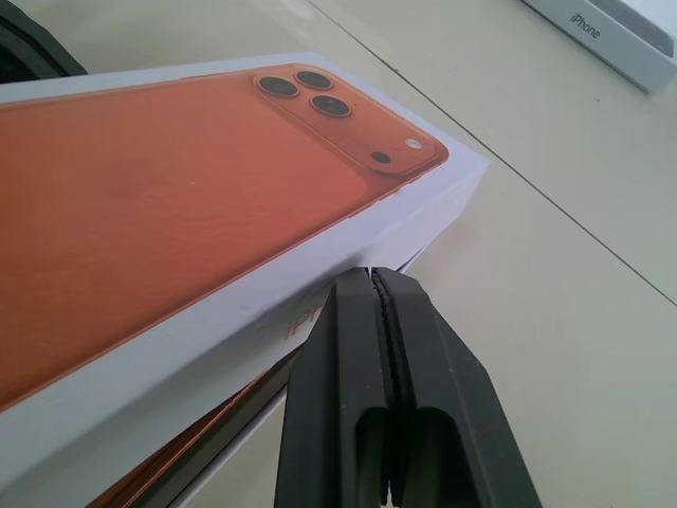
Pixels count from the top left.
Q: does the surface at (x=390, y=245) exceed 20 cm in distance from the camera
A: No.
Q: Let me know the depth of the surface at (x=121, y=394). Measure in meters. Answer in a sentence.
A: Looking through the camera, the surface at (x=121, y=394) is about 0.066 m away.
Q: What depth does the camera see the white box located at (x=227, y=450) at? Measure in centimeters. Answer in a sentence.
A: The white box located at (x=227, y=450) sits 11.0 cm from the camera.
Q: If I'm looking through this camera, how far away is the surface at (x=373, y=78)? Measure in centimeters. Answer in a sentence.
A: Seen from the camera, the surface at (x=373, y=78) lies at a depth of 26.7 cm.
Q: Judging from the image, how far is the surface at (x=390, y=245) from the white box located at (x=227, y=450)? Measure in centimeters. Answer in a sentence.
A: The white box located at (x=227, y=450) lies at a distance from the surface at (x=390, y=245) of about 7.0 cm.
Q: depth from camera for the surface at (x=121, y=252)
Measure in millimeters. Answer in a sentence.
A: The surface at (x=121, y=252) lies at roughly 84 mm from the camera.
